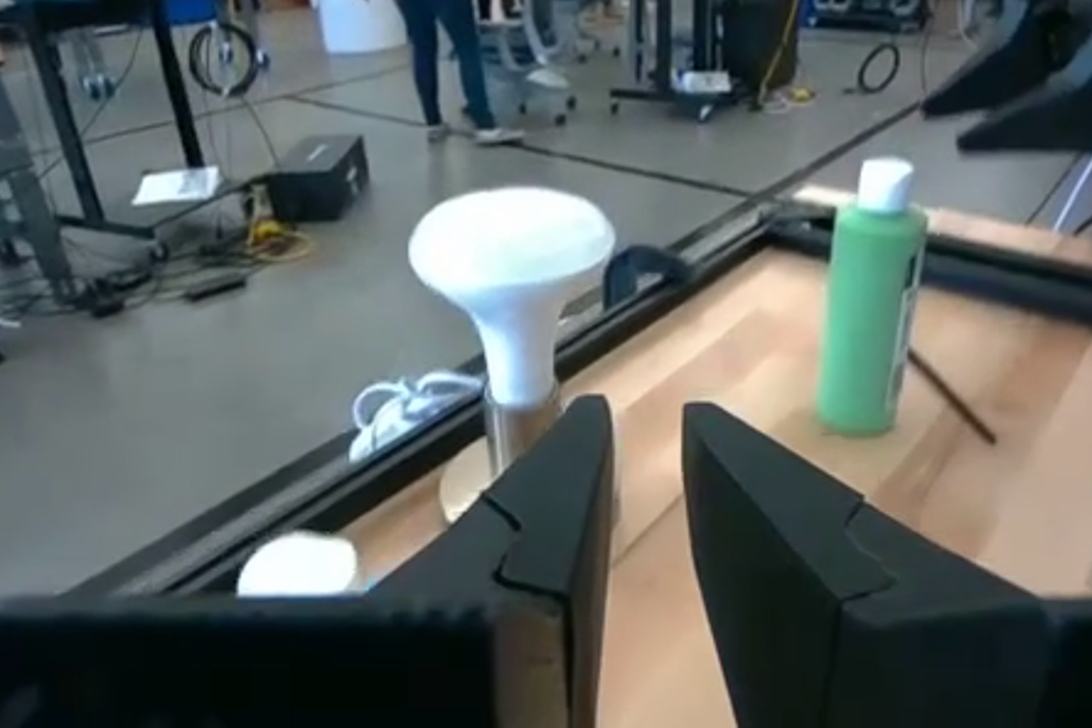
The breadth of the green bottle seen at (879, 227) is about 0.05 m.
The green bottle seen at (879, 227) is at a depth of 0.43 m.
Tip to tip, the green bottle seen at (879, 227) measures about 0.17 m.
